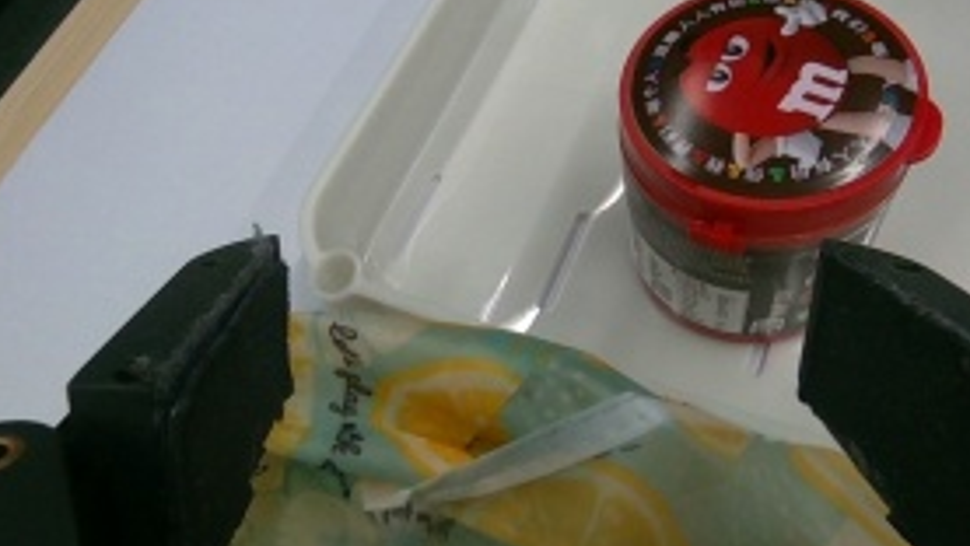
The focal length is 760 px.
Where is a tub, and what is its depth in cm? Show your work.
Location: (768, 148)
Endpoints: (629, 56), (863, 229)
Apparent size = √((863 - 629)² + (229 - 56)²) = 291 px
True size ≈ 6.4 cm
Distance = focal length × true size / apparent size = 760 × 6.4 / 291 = 16.7 cm
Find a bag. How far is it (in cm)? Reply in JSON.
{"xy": [527, 509], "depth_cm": 13.8}
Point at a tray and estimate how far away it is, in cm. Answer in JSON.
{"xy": [492, 117], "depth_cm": 28.4}
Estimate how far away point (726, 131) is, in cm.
16.2
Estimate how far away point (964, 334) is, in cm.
7.2
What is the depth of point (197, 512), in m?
0.07
